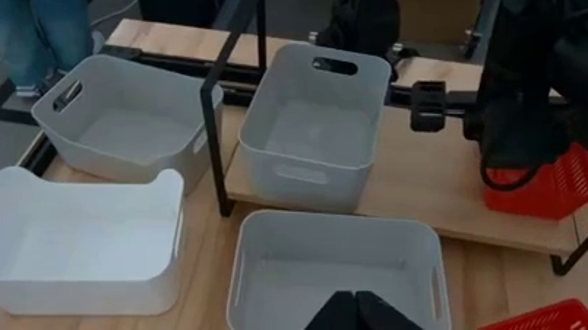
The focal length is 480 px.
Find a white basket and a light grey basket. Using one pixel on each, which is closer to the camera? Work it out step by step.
White basket: at (76, 257), depth ≈ 51.2 cm
Light grey basket: at (307, 136), depth ≈ 59.4 cm
Comparison: 51.2 < 59.4
Answer: white basket
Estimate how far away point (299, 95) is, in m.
0.626
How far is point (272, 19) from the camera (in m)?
2.379
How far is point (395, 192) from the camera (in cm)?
54.9
